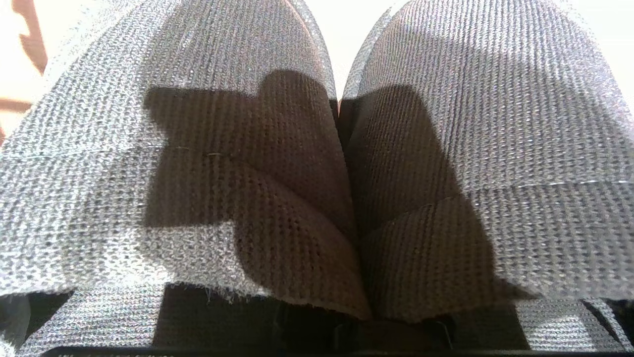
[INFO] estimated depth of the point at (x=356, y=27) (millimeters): 365
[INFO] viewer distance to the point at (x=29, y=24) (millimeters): 374
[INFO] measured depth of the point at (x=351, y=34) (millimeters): 368
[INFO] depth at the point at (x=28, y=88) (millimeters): 403
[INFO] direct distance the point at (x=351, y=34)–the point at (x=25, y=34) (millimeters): 388
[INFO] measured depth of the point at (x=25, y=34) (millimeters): 378
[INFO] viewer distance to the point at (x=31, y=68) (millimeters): 394
